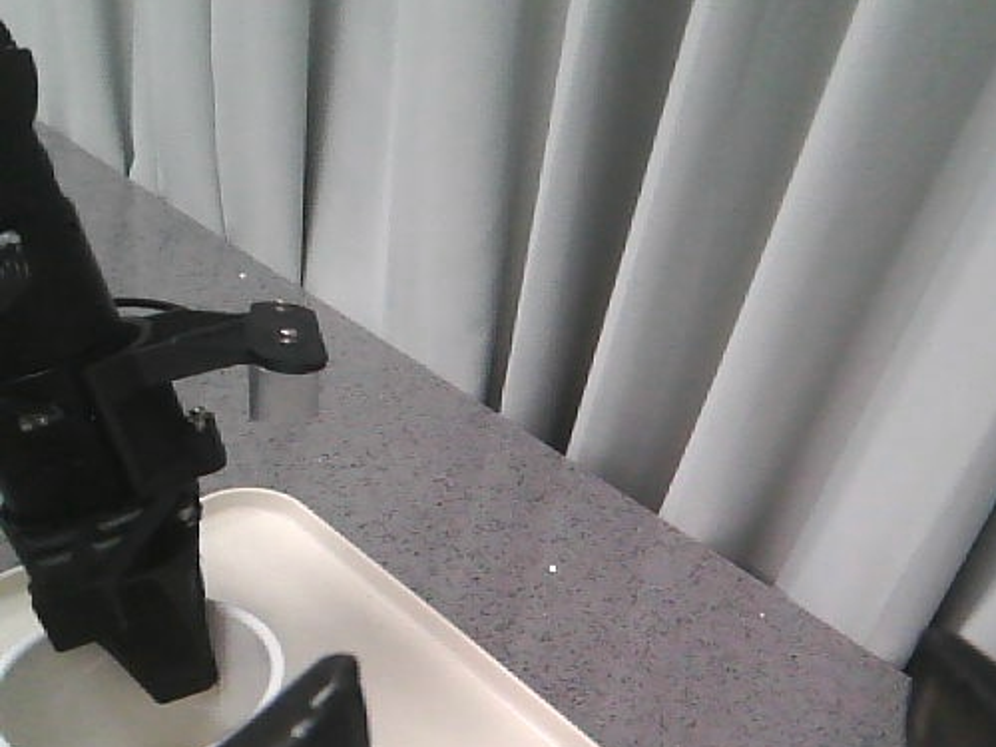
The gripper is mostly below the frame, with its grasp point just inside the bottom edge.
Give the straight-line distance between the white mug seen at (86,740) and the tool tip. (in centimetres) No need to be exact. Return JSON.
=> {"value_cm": 34}
